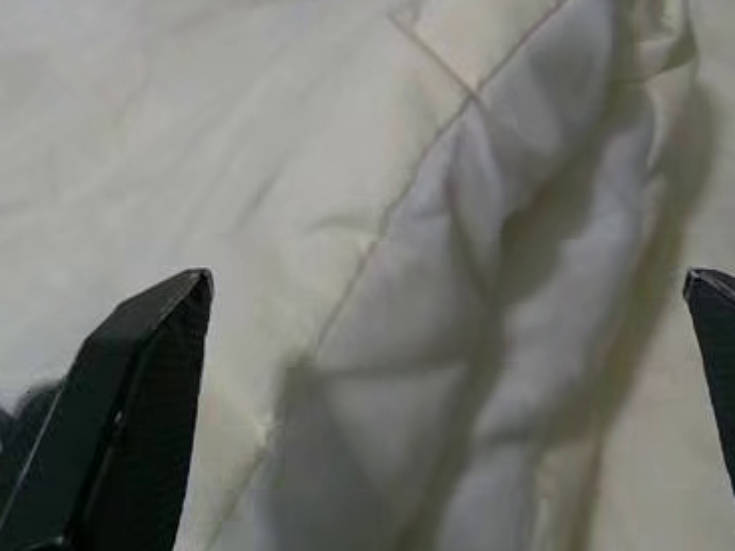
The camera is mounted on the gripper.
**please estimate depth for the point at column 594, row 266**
That's 20.4 cm.

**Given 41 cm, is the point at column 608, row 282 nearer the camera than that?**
Yes

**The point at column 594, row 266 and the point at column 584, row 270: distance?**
About 0.3 cm.

